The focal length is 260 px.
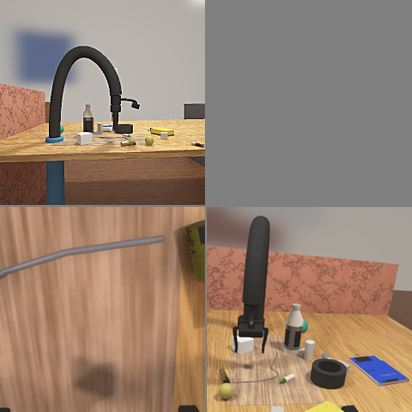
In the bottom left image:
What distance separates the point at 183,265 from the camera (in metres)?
0.16

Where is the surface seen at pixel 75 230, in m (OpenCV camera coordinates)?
(-0.016, -0.047, 0.153)

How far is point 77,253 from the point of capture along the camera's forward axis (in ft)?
0.51

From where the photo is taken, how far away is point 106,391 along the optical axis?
19.3 cm

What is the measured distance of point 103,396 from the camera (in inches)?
7.67

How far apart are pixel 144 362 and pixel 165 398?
1.38 inches

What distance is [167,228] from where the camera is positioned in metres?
0.15

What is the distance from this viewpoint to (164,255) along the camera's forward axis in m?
0.16

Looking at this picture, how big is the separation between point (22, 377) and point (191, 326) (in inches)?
4.89

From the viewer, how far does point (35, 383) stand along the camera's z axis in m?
0.19

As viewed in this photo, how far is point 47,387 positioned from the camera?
191mm

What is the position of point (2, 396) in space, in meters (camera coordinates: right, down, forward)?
(-0.075, 0.066, 0.193)

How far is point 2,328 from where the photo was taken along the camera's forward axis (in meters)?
0.17

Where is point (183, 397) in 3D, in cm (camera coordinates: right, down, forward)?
(5.9, 6.5, 19.8)
